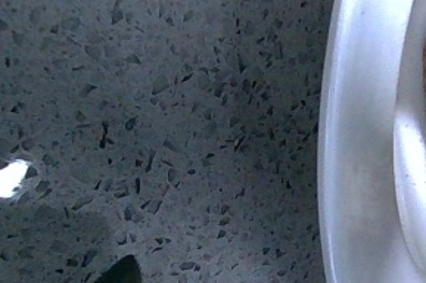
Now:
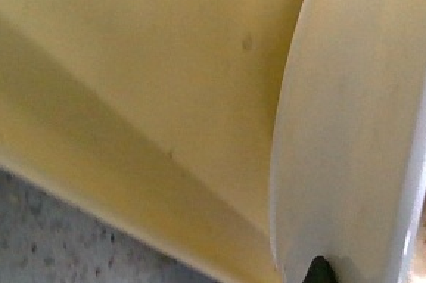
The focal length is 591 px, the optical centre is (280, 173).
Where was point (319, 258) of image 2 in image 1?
on the gripper
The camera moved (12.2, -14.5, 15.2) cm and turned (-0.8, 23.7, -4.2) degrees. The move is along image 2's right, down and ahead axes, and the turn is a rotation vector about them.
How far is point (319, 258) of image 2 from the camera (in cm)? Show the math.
Same point in image 1: it moves with the camera, so can't triangulate
Depth by eye ≈ 9.8 cm
